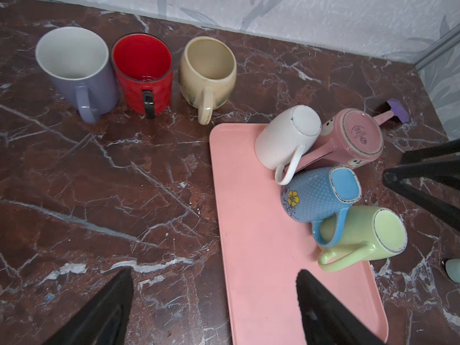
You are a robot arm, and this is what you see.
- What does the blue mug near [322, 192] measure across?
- 10.7 cm
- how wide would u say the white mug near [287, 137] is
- 7.6 cm
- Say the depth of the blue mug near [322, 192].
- 27.8 cm
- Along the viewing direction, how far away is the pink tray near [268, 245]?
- 32.8 cm
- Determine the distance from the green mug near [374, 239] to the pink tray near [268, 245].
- 14.5 cm
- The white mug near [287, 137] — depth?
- 29.7 cm
